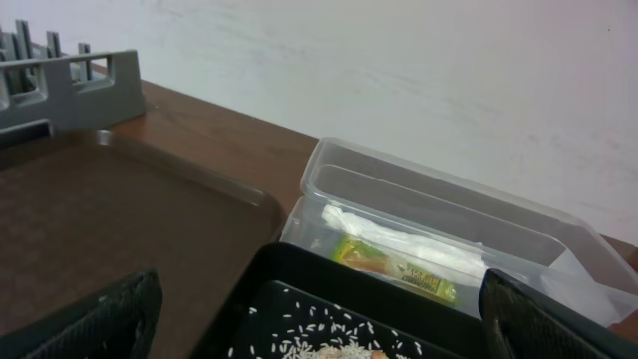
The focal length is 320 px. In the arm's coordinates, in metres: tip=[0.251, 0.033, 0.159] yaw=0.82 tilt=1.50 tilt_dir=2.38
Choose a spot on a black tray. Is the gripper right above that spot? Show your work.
Black tray: pixel (324, 284)
Spot straight below the gripper: below the image
Error right in the image ≈ 0.041 m
Error up in the image ≈ 0.151 m
Image right, in the arm's axes = (cos(yaw), sin(yaw)) = (cos(0.82), sin(0.82)) = (0.682, 0.731)
Image up, in the arm's axes = (-sin(yaw), cos(yaw)) = (-0.731, 0.682)
Move = error right × image right + error up × image up = 0.041 × (0.682, 0.731) + 0.151 × (-0.731, 0.682) = (-0.082, 0.133) m
Target = tip + move = (0.251, 0.033) + (-0.082, 0.133) = (0.169, 0.166) m
Distance to move = √((-0.082)² + 0.133²) = 0.156 m
Lined up (within 0.02 m)? 0.156 ≥ 0.02, so no
